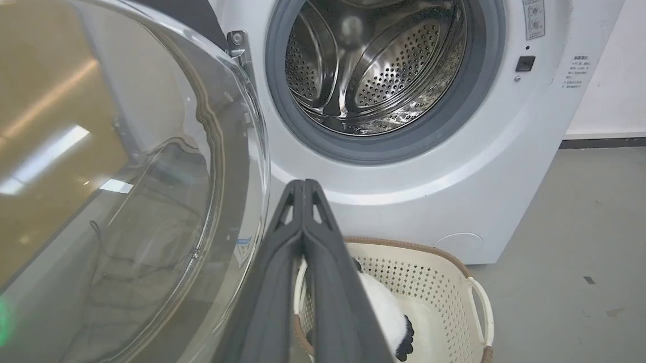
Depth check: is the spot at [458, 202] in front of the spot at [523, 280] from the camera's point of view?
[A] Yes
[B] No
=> [A]
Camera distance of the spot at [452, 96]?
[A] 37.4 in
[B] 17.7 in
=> [B]
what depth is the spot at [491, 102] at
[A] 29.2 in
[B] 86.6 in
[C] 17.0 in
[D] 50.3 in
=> [C]
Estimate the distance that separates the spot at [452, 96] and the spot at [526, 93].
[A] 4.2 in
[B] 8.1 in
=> [A]
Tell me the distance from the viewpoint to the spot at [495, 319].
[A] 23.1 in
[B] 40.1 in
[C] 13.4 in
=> [A]
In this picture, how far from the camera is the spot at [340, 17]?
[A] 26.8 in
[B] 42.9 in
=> [A]
